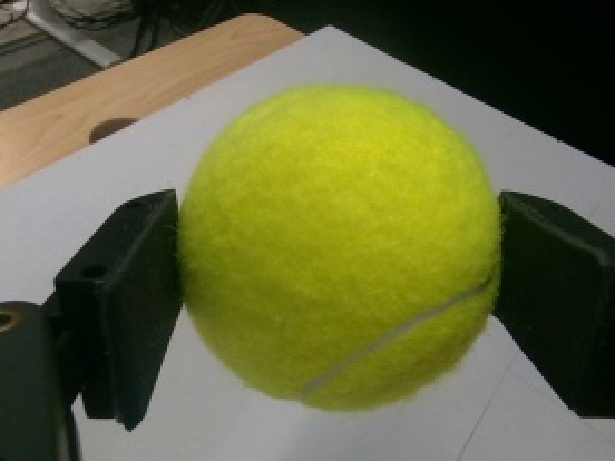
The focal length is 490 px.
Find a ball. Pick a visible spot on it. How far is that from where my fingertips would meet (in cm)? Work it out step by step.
Where the fingertips would meet: pixel (326, 246), depth ≈ 10.8 cm
Ball: pixel (339, 243), depth ≈ 8.8 cm
Forward = object depth − fingertip depth = 8.8 − 10.8 = -2.0 cm
Right of the fingertips ≈ 0.2 cm
Down from the fingertips ≈ 0.0 cm
Distance = √(forward² + right² + down²) = √((-2.0)² + 0.2² + 0.0²) = 2.0 cm
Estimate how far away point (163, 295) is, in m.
0.10
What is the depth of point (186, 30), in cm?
170.7
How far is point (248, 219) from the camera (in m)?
0.09
